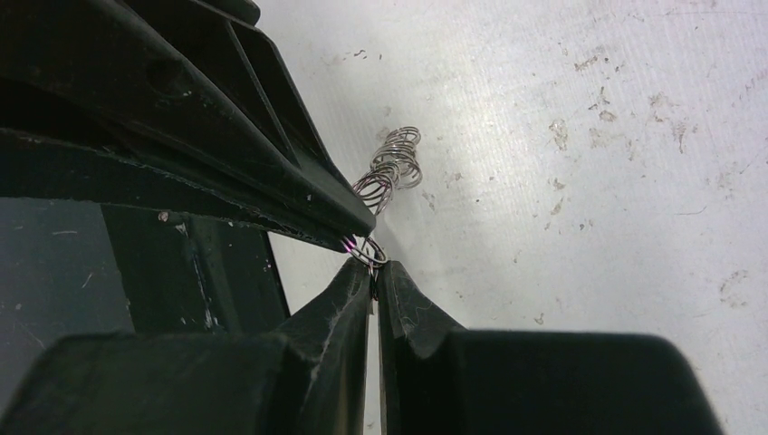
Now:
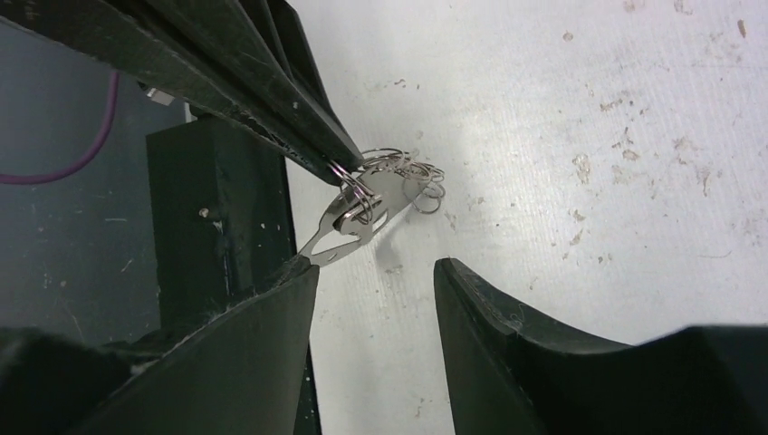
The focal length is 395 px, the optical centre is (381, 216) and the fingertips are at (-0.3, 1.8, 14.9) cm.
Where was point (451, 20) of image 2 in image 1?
out of view
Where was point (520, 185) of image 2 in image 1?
[497, 157]
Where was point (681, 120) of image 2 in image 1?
[657, 75]
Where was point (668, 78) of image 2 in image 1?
[643, 29]
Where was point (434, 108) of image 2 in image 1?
[400, 80]
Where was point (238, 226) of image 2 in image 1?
[204, 227]
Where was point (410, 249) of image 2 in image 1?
[392, 232]
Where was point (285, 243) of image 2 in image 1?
[258, 240]
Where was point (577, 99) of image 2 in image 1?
[550, 59]
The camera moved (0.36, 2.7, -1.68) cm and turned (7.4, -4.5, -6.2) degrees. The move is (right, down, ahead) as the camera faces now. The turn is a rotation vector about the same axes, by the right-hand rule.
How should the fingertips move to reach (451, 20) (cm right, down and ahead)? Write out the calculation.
In image 1: out of view, so can't triangulate
Depth by eye ~ 31.7 cm
Right of the camera ~ 5.7 cm
Down from the camera ~ -15.9 cm
From the fingertips = (right, down, depth) - fingertips = (5.7, -15.9, 31.7) - (-0.3, 1.8, 14.9) = (6.0, -17.7, 16.8) cm
Would closing now pinch that exact spot? no
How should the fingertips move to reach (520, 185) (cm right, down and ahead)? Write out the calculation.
In image 1: (497, 157)
Lens distortion: small
Corrected for the turn = (497, 157) rotated by (-7.4, 4.5, 6.2) degrees = (533, 222)
Disparity in y = 222 - 185 = 37 px
Pixels from centre = 222 - 216 = 6 px
Depth = (focal length * move down - pixels from centre * move ahead) / disparity = (395 * 2.7 - 6 * (-1.68)) / 37 = (1066.5 - (-10.08)) / 37 = 1076.58 / 37 = 29.1 cm
Right of the camera = (x - centre x) * depth / focal length = (520 - 381) * 29.1 / 395 = 10.2 cm
Down from the camera = (y - centre y) * depth / focal length = (185 - 216) * 29.1 / 395 = -2.3 cm
From the fingertips = (right, down, depth) - fingertips = (10.2, -2.3, 29.1) - (-0.3, 1.8, 14.9) = (10.5, -4.1, 14.2) cm
Would closing now pinch that exact spot? no
